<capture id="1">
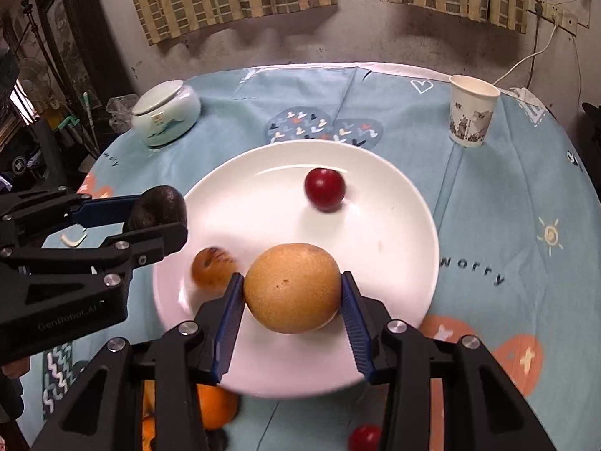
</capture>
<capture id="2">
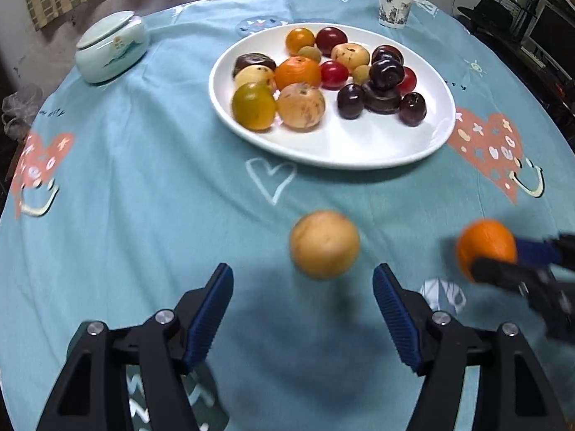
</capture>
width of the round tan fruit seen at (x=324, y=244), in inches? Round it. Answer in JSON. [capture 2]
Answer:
{"result_in": 2}
